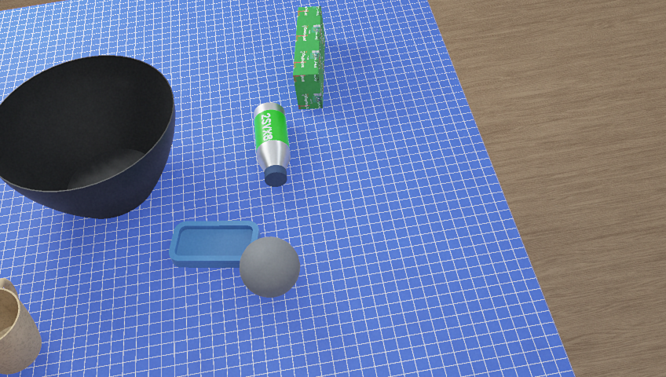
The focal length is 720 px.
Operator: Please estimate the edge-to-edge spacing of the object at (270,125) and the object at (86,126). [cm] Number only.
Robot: 11
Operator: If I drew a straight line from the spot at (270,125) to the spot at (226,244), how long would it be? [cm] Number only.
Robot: 18
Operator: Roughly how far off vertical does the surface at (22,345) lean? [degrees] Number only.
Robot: 4
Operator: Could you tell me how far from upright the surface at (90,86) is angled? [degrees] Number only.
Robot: 21
